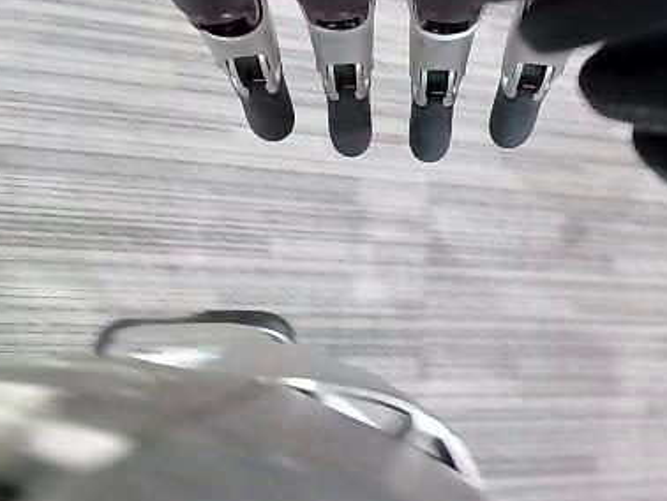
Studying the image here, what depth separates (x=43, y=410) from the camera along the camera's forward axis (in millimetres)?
167

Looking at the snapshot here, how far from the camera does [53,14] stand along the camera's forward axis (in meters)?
0.584

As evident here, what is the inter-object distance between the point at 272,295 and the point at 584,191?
0.412 metres

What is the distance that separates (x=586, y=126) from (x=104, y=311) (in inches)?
23.55

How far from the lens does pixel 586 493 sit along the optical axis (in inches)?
24.14

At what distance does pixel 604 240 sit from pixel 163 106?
54.0 cm

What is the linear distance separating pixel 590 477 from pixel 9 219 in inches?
27.32

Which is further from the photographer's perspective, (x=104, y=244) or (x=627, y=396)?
(x=627, y=396)

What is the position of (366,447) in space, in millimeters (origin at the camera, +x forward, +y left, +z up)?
(191, -12, -71)

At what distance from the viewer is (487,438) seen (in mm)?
600

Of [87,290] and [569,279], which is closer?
[87,290]

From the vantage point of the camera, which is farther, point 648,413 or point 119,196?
point 648,413

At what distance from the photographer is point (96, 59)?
583 millimetres

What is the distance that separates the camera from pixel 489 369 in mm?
607

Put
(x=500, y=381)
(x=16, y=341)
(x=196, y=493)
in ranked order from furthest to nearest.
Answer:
(x=500, y=381) > (x=16, y=341) > (x=196, y=493)

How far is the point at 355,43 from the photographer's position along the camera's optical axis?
0.461ft

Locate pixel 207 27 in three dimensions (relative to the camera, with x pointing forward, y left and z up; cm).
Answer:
(12.9, 2.8, 5.0)

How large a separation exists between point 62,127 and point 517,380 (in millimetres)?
555

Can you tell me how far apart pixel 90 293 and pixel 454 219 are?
0.387 m

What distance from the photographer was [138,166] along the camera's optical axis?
57.6 cm

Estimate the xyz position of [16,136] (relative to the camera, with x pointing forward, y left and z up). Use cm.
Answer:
(56.8, 29.8, 10.7)

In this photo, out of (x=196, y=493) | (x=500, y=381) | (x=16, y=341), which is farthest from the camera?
(x=500, y=381)

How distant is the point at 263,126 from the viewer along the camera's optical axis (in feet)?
0.540
